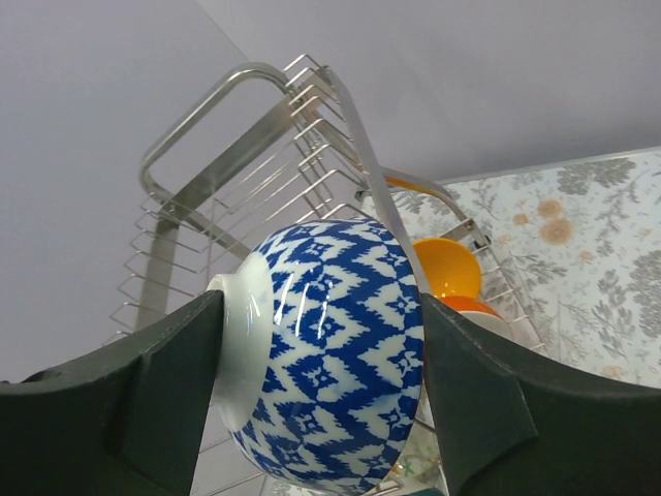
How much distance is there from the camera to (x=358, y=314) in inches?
4.68

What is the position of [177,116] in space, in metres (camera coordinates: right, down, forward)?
(-0.200, -0.187, 0.556)

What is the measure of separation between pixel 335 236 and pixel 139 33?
20.87 inches

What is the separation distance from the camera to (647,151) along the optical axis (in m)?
0.530

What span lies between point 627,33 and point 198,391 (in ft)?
1.856

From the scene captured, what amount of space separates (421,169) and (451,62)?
0.238 meters

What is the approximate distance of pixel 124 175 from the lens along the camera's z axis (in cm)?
50.2

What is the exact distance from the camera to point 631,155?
532 millimetres

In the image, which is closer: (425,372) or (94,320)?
(425,372)

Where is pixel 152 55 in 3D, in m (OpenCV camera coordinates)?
(-0.225, -0.260, 0.532)

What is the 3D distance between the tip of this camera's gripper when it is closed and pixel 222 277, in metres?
0.038

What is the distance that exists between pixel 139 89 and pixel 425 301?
0.522 m

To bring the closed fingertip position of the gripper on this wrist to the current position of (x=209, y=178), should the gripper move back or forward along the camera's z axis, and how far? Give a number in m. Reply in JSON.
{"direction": "forward", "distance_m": 0.293}

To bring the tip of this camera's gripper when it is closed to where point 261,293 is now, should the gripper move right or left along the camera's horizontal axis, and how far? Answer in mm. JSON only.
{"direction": "left", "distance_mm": 18}

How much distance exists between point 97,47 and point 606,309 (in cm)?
67.3

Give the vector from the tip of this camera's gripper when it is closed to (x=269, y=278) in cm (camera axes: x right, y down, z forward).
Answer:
(-1.6, -0.9, -1.6)

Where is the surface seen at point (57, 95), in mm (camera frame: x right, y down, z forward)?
(-297, -175, 449)

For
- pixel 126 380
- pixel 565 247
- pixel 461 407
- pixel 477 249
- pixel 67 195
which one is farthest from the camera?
pixel 477 249

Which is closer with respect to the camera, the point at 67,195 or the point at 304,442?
the point at 304,442

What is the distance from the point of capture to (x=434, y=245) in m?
0.495

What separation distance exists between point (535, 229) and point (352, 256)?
520mm

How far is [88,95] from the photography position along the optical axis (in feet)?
1.551

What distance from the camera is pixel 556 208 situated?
55.8cm

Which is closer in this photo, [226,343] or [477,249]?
[226,343]

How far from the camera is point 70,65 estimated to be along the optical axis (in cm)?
46.0

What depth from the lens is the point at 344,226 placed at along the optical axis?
0.146m

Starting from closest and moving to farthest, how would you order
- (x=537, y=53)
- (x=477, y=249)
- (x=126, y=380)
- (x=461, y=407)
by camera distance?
(x=126, y=380) → (x=461, y=407) → (x=537, y=53) → (x=477, y=249)
